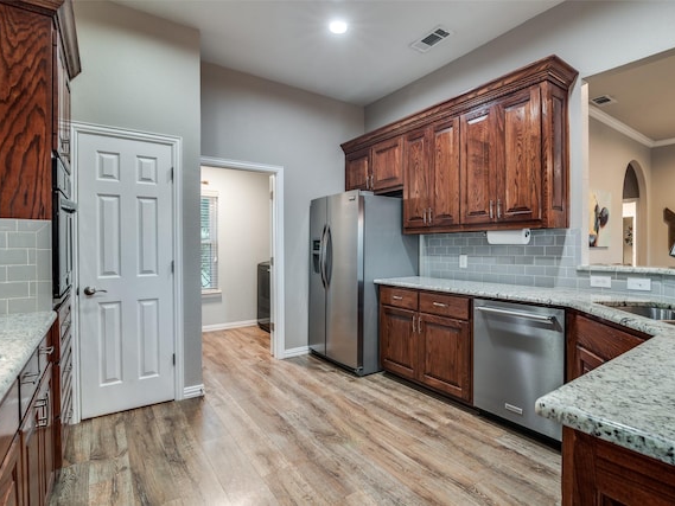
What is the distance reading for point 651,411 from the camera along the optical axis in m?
0.66

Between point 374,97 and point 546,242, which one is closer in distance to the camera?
point 546,242

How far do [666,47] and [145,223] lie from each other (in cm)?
363

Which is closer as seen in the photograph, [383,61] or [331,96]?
[383,61]

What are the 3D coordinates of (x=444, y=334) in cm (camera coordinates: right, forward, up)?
(83, 284, -64)

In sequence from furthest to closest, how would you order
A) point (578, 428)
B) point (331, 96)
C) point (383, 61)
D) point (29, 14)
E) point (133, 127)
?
1. point (331, 96)
2. point (383, 61)
3. point (133, 127)
4. point (29, 14)
5. point (578, 428)

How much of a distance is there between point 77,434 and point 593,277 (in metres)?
3.61

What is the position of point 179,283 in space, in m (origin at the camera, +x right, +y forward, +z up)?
(-1.24, 2.93, -0.24)

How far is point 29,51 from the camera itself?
69.7 inches

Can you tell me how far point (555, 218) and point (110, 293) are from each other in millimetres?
3215

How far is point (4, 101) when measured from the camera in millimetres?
1725

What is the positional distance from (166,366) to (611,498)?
2.92 m

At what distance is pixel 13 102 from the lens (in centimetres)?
174

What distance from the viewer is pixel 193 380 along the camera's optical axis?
301 centimetres

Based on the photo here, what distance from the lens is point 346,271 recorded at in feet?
11.6

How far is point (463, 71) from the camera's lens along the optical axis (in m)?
3.43

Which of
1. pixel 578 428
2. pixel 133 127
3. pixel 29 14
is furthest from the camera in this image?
pixel 133 127

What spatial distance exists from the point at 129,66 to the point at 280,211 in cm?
179

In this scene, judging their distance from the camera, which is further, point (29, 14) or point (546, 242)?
point (546, 242)

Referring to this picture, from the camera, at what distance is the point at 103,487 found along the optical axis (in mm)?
1891

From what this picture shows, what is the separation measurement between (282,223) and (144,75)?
70.4 inches

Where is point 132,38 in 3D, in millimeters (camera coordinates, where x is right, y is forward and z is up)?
(-1518, 2761, 1591)

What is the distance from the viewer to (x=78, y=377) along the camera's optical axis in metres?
2.59
